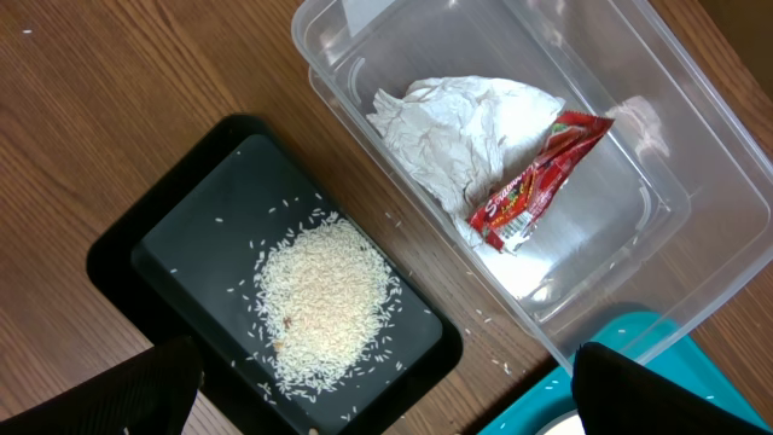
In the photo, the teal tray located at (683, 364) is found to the right of the gripper.
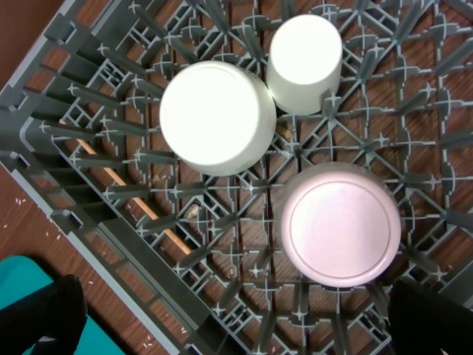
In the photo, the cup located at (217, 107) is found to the left of the gripper.
